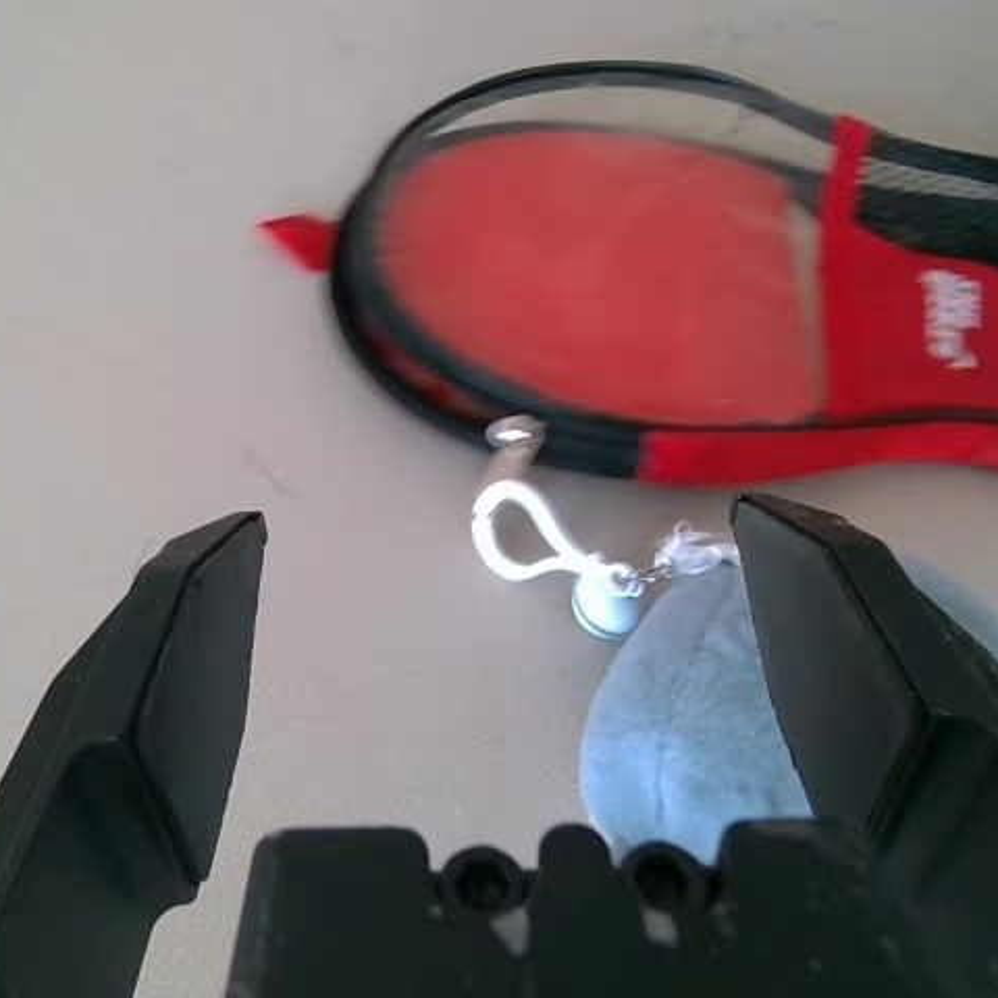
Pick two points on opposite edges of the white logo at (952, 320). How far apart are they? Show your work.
True span ≈ 1.7 cm
Edges: (926, 320), (980, 320)
Span in pixels = 980 - 926 = 54 px
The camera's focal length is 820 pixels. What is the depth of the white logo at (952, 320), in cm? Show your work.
Distance = focal length · true span / span in pixels = 820 · 1.7 / 54 = 25.8 cm
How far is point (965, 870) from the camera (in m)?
0.073
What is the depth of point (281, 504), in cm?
22.9
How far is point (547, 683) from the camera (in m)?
0.209
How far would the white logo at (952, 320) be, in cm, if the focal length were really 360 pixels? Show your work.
Distance = focal length · true span / span in pixels = 360 · 1.7 / 54 = 11.3 cm
